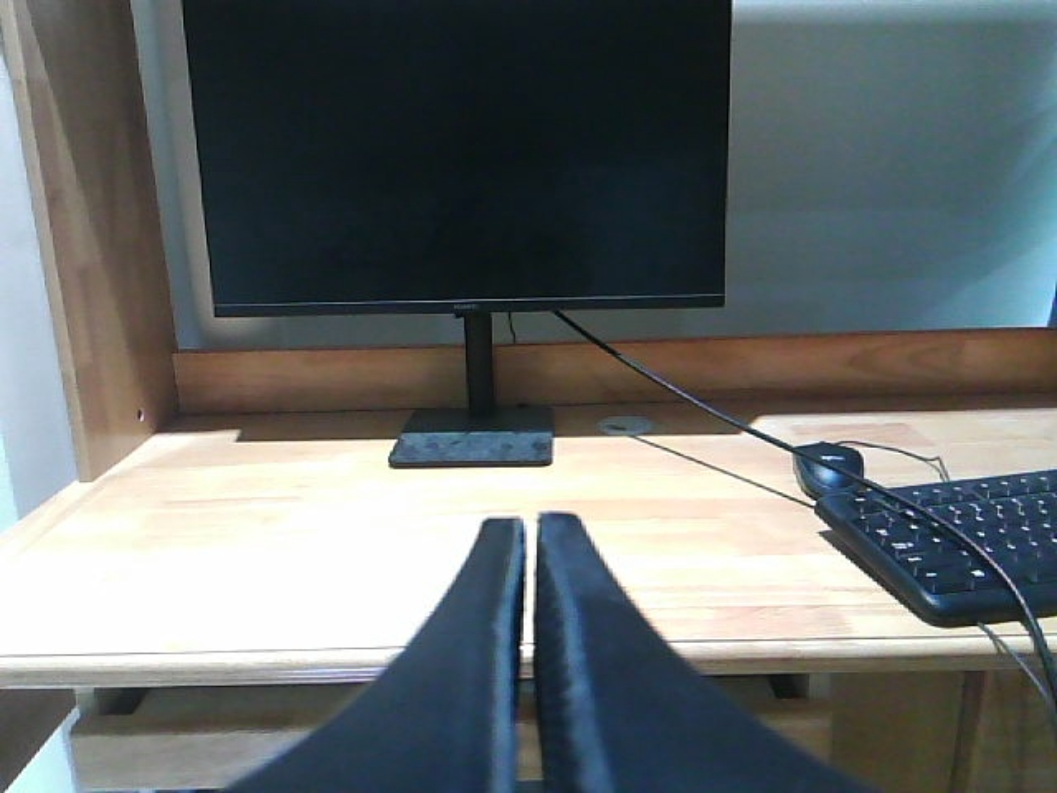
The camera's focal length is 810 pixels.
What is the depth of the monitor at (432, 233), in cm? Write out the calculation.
Physical size ~ 54.8 cm
Endpoints: (205, 233), (724, 233)
Size in the image = 724 - 205 = 519 px
Distance = focal length * physical size / size in the image = 810 * 54.8 / 519 = 85.5 cm
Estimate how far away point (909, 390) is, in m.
1.076
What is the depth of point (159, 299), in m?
0.991
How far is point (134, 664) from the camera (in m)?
0.543
